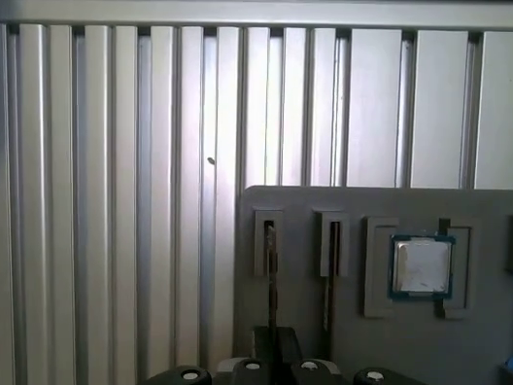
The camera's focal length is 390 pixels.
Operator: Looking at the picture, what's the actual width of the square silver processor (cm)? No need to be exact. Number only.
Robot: 3
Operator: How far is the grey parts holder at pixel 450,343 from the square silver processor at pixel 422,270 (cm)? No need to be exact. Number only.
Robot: 5
